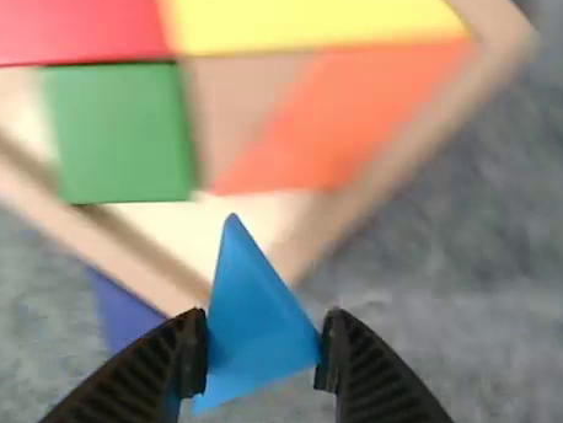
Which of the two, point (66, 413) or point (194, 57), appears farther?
point (194, 57)

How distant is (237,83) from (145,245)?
0.056m

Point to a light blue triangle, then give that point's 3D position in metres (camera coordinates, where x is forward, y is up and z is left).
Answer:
(248,294), at (0.119, -0.018, 0.007)

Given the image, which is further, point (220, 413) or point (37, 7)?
point (220, 413)

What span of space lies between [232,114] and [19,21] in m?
0.056

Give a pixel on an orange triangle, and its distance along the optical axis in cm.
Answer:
[342,116], 14.7 cm

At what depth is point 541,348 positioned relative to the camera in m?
0.189

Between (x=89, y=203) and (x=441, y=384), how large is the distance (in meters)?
0.131

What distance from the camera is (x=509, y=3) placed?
140 mm

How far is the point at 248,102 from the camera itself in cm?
14.5

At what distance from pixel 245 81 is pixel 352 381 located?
0.079 m

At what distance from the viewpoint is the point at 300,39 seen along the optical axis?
0.457 ft

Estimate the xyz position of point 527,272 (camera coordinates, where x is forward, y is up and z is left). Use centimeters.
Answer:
(17.7, -1.9, -7.6)

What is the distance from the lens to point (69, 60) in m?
0.138

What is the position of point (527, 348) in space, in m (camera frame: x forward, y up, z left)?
(0.189, -0.045, -0.081)

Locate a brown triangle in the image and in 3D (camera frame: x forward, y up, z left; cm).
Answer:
[230, 100], at (14.5, 2.9, 1.3)

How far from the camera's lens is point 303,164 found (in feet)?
0.498

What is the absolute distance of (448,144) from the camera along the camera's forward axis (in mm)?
160

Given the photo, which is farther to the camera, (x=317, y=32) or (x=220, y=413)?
(x=220, y=413)

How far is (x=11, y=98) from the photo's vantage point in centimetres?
14.6

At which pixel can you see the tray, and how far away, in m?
(500, 43), 0.143 m
